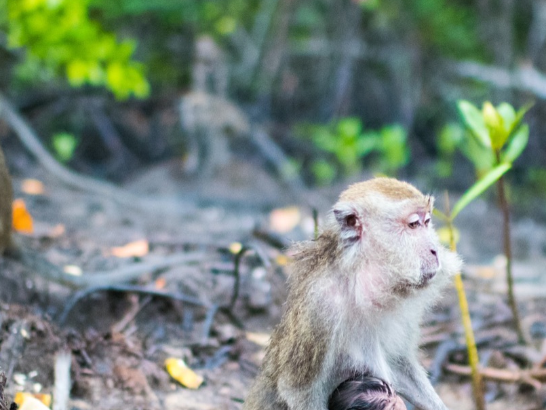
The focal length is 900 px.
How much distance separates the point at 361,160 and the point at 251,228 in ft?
14.2

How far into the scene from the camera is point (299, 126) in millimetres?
11416

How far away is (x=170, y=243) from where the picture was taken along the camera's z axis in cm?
634

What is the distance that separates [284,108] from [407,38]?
186 cm

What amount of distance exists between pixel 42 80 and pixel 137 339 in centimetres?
627

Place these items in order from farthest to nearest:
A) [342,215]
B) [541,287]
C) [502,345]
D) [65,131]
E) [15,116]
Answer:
[65,131] > [15,116] > [541,287] > [502,345] > [342,215]

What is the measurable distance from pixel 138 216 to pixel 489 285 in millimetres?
3167

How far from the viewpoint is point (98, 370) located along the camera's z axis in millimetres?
4494

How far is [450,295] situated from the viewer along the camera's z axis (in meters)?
6.20

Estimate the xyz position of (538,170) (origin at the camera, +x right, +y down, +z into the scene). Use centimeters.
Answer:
(316, -41, 1059)

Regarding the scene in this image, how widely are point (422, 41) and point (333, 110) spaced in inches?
58.0

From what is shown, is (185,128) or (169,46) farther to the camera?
(169,46)

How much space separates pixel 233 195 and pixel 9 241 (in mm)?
4665

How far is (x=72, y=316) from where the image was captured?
5046mm

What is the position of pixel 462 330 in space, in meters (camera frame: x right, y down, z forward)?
(1.16, 0.77, 5.42)

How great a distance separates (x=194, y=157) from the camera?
10.2m

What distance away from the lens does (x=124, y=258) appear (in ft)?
20.0

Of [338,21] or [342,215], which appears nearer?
[342,215]

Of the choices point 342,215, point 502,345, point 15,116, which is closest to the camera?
point 342,215

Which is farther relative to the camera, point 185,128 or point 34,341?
point 185,128

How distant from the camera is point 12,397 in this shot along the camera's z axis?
4.03 meters

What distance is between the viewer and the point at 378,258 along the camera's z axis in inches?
131

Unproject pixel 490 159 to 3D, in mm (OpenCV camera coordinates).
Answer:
(1181, -244, 4862)
